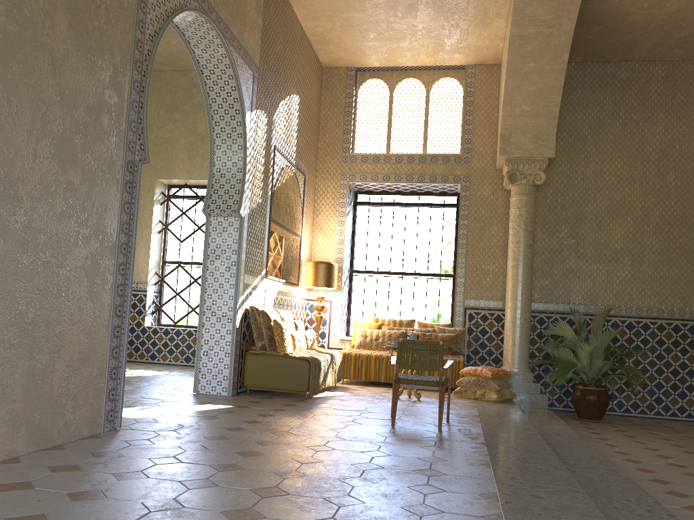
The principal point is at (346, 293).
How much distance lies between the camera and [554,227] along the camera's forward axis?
46.9ft

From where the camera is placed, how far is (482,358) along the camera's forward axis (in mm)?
14419

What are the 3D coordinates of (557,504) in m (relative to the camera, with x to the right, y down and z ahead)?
(1.71, 1.72, 4.89)

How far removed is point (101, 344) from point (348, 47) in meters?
10.5

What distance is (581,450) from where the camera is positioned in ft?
27.2

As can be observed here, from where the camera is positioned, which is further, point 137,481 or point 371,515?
point 137,481

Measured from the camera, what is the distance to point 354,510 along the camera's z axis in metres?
4.40

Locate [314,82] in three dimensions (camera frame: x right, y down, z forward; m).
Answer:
(-0.79, -5.22, 14.81)

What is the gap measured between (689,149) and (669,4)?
3.54 metres

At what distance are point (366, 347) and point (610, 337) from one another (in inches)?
208

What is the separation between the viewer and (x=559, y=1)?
435 inches

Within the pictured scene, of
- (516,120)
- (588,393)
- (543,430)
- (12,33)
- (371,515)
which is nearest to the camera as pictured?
(371,515)

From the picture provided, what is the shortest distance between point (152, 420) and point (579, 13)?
11.3 m

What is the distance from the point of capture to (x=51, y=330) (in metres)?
5.70

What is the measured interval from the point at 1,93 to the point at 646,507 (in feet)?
22.2

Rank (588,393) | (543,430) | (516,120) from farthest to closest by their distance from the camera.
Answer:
1. (516,120)
2. (588,393)
3. (543,430)

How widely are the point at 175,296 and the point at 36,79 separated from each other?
11.4 meters

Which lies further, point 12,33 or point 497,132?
point 497,132

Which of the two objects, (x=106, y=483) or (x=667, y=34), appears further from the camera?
(x=667, y=34)

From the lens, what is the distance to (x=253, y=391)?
11302 mm

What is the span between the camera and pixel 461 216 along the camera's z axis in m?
14.7

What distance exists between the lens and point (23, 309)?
5321 mm

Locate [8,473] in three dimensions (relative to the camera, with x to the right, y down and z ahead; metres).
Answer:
(-2.72, 1.45, 4.82)
